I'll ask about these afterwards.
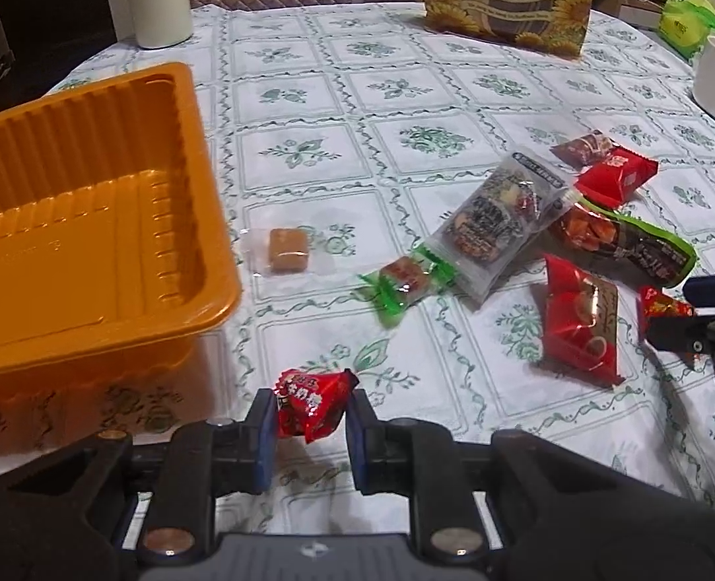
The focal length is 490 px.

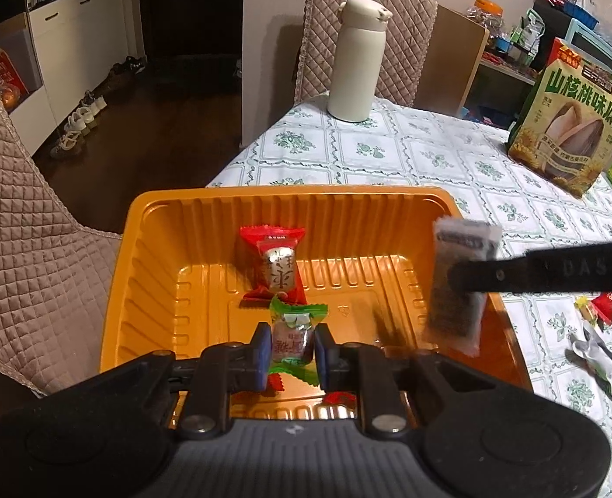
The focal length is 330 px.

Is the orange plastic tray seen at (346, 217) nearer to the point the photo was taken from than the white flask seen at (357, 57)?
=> yes
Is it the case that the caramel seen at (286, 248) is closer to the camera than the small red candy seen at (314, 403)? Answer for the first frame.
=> no
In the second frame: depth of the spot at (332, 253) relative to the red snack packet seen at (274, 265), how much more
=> Roughly 5.2 cm farther from the camera.
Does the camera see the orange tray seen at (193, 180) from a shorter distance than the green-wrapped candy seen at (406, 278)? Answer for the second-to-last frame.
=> yes
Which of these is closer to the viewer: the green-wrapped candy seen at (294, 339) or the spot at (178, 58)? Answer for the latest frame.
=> That's the green-wrapped candy seen at (294, 339).
